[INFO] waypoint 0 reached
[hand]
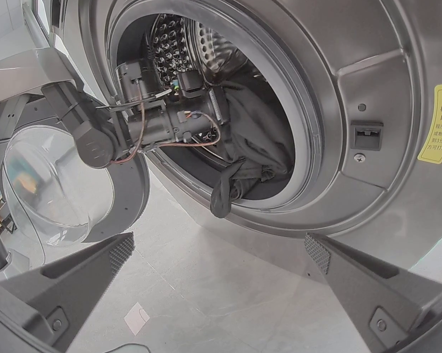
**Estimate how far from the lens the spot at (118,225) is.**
Approximately 46.6 cm.

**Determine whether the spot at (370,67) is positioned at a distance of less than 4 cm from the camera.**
No.

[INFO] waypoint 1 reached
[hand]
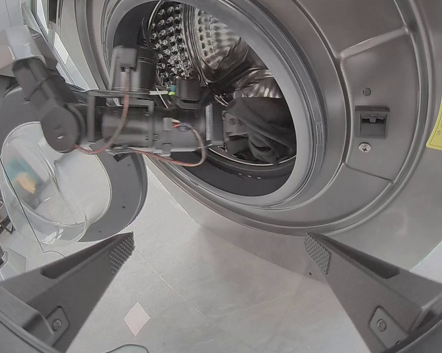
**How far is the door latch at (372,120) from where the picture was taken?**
It's roughly 9.6 cm from the lens.

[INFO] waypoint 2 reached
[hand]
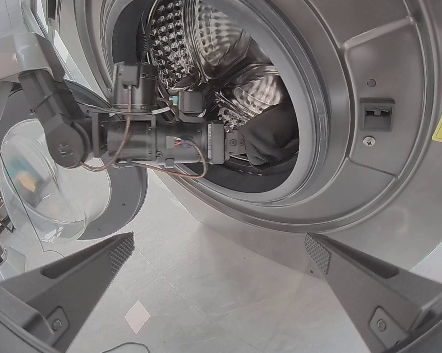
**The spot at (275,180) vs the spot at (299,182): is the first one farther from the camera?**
Yes.

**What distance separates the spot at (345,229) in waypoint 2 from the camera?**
I'd estimate 19.1 cm.

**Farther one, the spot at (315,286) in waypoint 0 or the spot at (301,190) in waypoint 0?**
That's the spot at (315,286) in waypoint 0.

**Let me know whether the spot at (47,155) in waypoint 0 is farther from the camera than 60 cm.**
No.

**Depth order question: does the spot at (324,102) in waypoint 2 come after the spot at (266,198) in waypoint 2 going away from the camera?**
No.

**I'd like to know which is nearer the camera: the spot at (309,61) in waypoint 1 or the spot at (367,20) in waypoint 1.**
The spot at (367,20) in waypoint 1.

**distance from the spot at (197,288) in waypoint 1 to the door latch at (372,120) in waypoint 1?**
The distance is about 60.1 cm.

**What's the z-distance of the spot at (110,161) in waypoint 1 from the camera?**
35.1 cm, roughly.

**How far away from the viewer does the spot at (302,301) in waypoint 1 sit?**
Depth: 40.0 cm.

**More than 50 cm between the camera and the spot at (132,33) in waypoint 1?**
No.

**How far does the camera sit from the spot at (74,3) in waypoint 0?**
Approximately 13.7 cm.

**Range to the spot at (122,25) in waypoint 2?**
Around 15.5 cm.

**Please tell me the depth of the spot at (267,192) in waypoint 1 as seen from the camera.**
It's 24.8 cm away.

